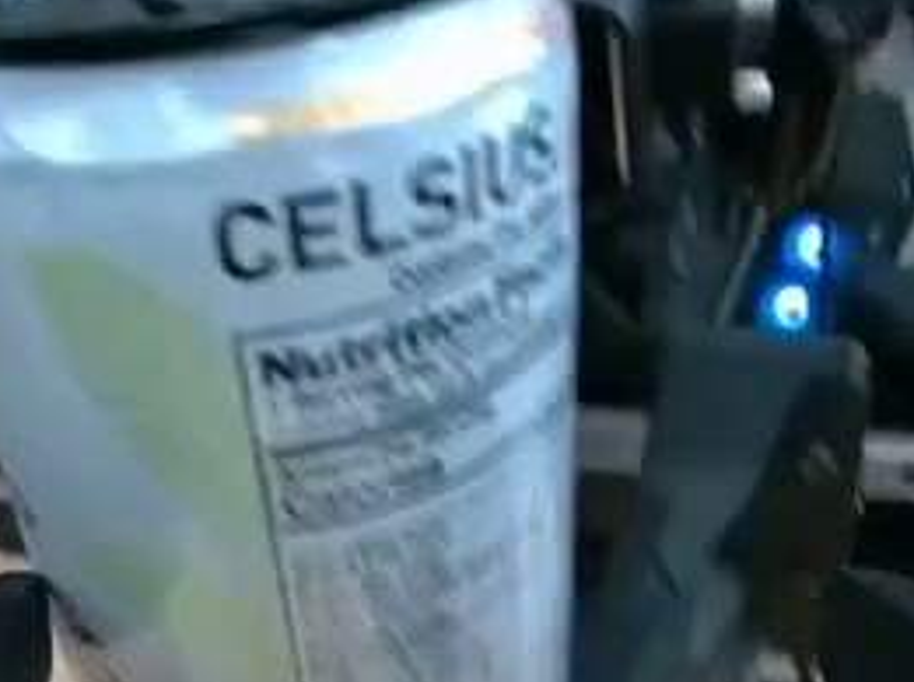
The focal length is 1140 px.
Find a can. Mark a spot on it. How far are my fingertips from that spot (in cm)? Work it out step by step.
Where the fingertips would meet: at (463, 627), depth ≈ 10.9 cm
Can: at (232, 71), depth ≈ 7.7 cm
Ahead = object depth - fingertip depth = 7.7 - 10.9 = -3.2 cm
Right of the fingertips ≈ -1.9 cm
Down from the fingertips ≈ -4.3 cm
Total distance = √(ahead² + right² + down²) = √((-3.2)² + (-1.9)² + (-4.3)²) = 5.7 cm
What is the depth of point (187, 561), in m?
0.10
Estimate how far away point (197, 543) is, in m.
0.10
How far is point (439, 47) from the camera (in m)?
0.08
